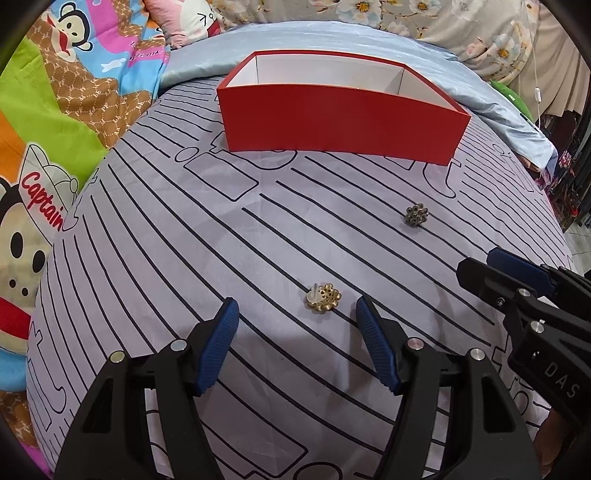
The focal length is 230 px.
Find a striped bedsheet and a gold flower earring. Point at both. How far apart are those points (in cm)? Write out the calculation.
Striped bedsheet: at (148, 236), depth ≈ 14.8 cm
Gold flower earring: at (323, 297), depth ≈ 12.3 cm
Offset across the image ≈ 13.3 cm
Depth offset = 14.8 − 12.3 = 2.5 cm
Total distance = √(offset across the image² + depth offset²) = √(13.3² + 2.5²) = 13.5 cm
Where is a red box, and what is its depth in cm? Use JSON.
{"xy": [332, 118], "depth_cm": 16.7}
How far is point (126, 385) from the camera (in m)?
0.05
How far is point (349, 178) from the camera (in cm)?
17.9
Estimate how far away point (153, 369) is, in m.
0.06
